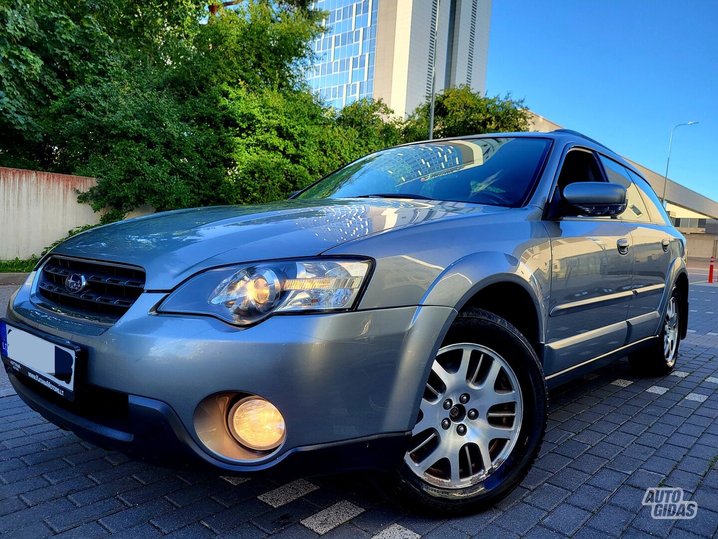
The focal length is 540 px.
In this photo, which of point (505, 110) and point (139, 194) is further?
point (505, 110)

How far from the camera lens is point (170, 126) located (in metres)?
12.3

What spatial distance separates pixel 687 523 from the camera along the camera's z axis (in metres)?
2.11

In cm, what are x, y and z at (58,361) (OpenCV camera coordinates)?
(-103, 32, 186)

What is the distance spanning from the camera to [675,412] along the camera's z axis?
3518 millimetres

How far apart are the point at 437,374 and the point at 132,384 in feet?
3.37

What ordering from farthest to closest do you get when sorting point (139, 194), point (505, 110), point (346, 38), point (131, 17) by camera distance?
1. point (346, 38)
2. point (505, 110)
3. point (131, 17)
4. point (139, 194)

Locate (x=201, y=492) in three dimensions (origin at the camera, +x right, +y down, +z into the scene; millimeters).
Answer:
(-640, 907, 2199)

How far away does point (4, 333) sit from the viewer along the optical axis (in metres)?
2.21

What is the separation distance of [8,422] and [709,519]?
11.1 ft

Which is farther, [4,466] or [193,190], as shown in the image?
[193,190]

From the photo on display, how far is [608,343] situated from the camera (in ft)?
10.3

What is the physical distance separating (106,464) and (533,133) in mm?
2835

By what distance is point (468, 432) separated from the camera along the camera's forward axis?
2.09 metres

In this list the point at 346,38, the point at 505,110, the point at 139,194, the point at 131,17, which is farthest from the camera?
the point at 346,38

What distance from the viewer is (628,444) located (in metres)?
2.91

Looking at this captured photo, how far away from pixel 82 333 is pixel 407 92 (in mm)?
62165

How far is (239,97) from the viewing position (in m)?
13.6

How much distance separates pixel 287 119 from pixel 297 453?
13250 millimetres

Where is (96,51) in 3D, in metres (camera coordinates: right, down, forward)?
(-6.37, -5.29, 13.12)

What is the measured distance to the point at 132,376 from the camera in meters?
1.64

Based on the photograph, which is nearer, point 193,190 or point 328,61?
point 193,190

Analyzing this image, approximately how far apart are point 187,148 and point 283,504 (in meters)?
11.9
